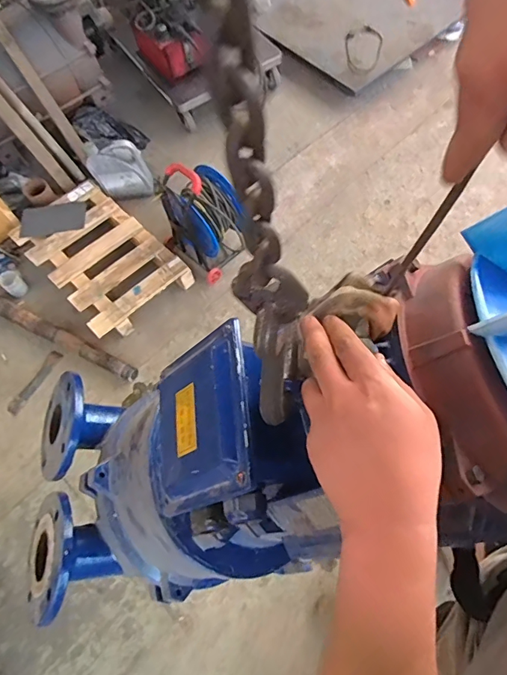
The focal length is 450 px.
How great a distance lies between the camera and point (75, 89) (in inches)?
78.12

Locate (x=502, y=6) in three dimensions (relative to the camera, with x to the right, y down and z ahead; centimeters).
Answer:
(9.4, -12.5, 16.5)

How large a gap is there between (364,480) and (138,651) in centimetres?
147.1

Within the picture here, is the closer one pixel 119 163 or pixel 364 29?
pixel 119 163

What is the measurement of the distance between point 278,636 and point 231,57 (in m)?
2.272

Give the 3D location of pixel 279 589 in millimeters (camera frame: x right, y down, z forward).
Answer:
(88, 796, 1432)

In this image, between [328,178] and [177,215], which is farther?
[328,178]

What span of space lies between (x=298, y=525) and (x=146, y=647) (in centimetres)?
122.8

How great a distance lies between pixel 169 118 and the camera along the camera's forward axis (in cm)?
215.7

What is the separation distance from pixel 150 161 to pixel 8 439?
1380mm

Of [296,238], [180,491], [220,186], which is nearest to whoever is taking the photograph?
[180,491]

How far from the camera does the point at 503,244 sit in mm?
391

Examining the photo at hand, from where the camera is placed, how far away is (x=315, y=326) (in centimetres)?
38.9

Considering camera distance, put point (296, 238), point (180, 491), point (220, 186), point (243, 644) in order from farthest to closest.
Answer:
point (296, 238) > point (220, 186) > point (243, 644) > point (180, 491)

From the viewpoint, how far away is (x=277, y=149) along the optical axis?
2.088 metres

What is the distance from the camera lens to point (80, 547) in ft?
2.260

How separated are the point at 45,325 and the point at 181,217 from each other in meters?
0.669

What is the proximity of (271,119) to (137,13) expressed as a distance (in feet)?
2.267

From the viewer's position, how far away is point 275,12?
2.256 m

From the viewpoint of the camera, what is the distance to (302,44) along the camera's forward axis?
215.8 cm

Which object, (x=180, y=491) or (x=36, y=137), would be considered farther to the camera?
(x=36, y=137)

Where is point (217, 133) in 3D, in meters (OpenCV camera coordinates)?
(-0.166, -0.974, 2.157)

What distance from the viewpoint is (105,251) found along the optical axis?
183.3 centimetres
